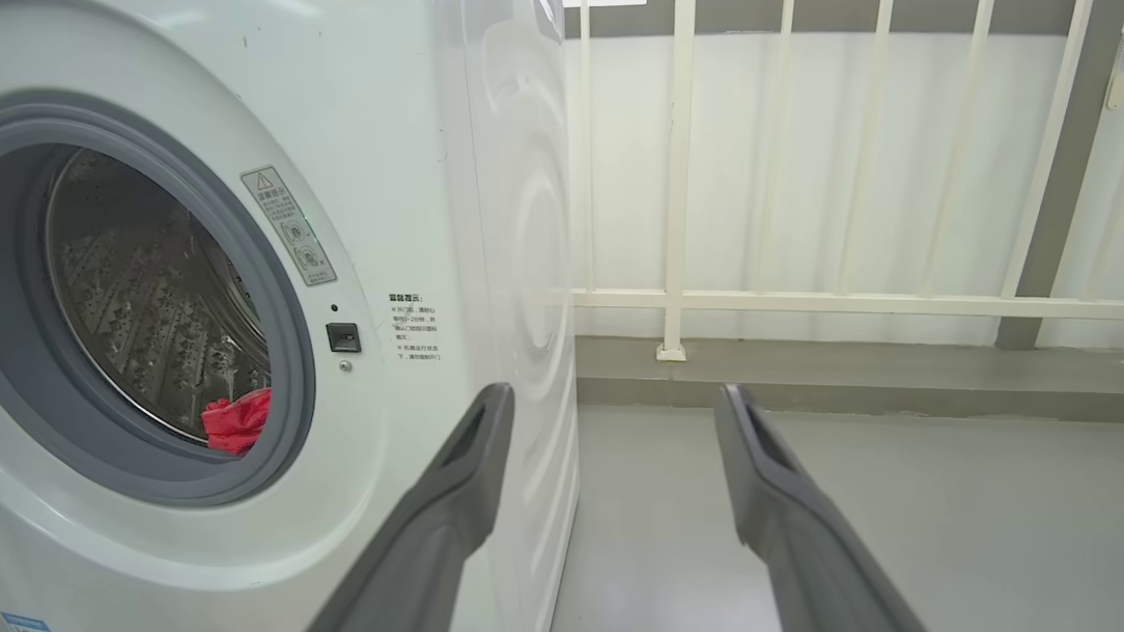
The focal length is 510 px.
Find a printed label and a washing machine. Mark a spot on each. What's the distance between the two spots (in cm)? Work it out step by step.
Printed label: at (263, 183), depth ≈ 32.0 cm
Washing machine: at (250, 120), depth ≈ 30.3 cm
Difference in the image plane ≈ 3.4 cm
Depth difference = 32.0 - 30.3 = 1.7 cm
Distance = √(difference in the image plane² + depth difference²) = √(3.4² + 1.7²) = 3.8 cm
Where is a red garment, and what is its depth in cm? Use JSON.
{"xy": [231, 418], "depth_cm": 45.9}
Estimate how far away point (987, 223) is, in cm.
106.6
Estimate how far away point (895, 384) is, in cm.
105.0
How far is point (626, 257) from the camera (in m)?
1.151
